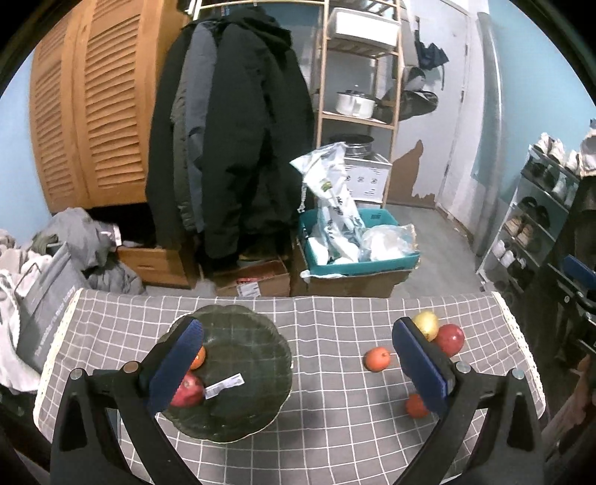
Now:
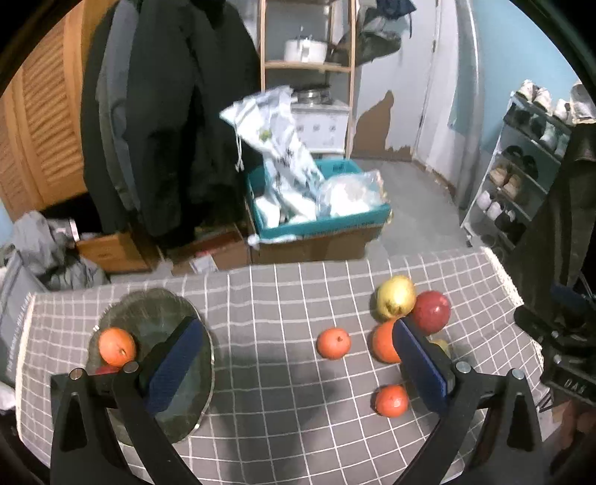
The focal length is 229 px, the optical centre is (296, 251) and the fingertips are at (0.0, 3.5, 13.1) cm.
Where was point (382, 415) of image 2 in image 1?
[410, 416]
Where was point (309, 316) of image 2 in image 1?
[358, 339]
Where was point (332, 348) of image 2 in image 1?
[378, 363]
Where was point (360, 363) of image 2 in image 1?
[395, 376]
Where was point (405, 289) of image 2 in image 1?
[431, 320]
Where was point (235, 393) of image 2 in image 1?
[302, 394]
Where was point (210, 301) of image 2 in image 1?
[279, 320]
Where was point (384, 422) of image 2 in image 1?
[411, 422]
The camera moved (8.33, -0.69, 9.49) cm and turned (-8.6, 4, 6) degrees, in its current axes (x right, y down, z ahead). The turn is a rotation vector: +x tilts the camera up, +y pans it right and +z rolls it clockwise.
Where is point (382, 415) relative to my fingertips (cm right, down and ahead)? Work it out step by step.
In image 1: (410, 416)
Lens distortion: too large to triangulate
Depth ≈ 23.8 cm
Right of the camera ≈ 11.8 cm
Down from the camera ≈ 22.5 cm
Offset = (right, down, depth) − fingertips = (11.8, 22.5, 23.8) − (0.0, 3.5, 13.1) = (11.8, 19.0, 10.7) cm
Between the fingers? no
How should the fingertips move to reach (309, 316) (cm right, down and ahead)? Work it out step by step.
In image 1: (358, 339)
Lens distortion: too large to triangulate
Depth ≈ 33.9 cm
Right of the camera ≈ 2.0 cm
Down from the camera ≈ 9.9 cm
Offset = (right, down, depth) − fingertips = (2.0, 9.9, 33.9) − (0.0, 3.5, 13.1) = (2.0, 6.4, 20.8) cm
Between the fingers? no
